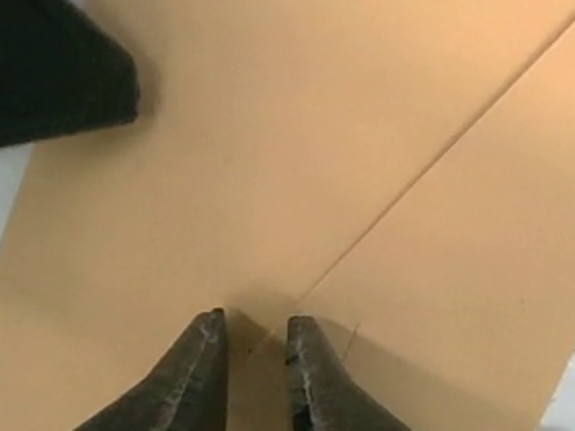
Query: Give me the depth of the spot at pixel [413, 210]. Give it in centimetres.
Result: 14.8 cm
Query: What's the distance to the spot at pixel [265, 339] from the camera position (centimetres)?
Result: 15.5 cm
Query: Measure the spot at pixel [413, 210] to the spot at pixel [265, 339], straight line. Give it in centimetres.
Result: 3.8 cm
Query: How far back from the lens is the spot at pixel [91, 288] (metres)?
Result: 0.161 m
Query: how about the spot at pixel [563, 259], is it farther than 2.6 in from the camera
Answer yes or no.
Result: yes
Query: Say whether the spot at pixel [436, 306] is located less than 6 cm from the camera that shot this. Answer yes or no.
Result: no
